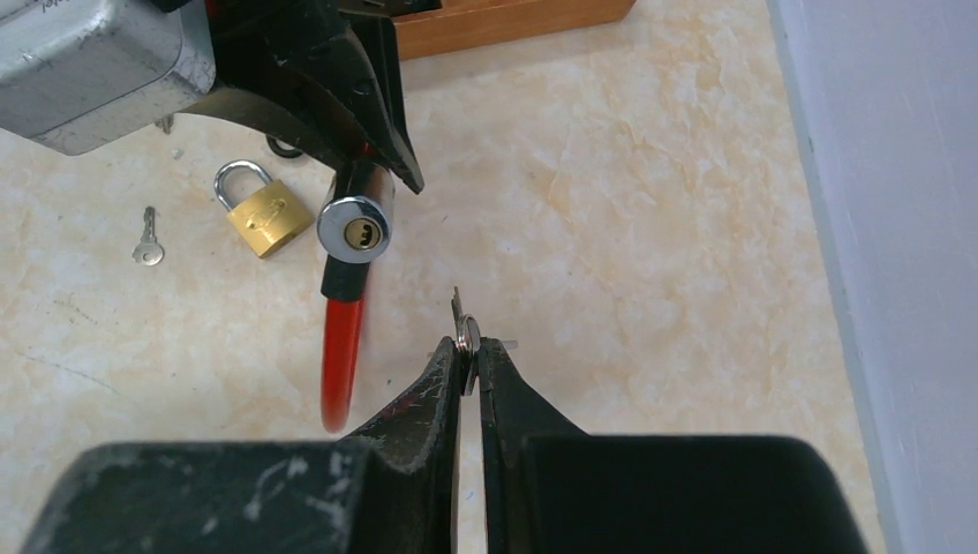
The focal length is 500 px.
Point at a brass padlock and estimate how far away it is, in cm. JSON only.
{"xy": [270, 218], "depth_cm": 36.0}
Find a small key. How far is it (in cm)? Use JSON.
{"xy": [148, 254], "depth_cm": 35.9}
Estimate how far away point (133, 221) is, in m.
0.361
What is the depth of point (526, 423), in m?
0.084
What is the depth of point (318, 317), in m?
0.372
